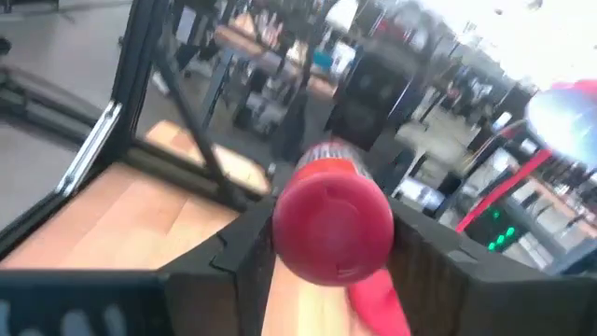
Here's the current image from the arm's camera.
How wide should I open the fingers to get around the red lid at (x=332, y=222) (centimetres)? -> 3.4
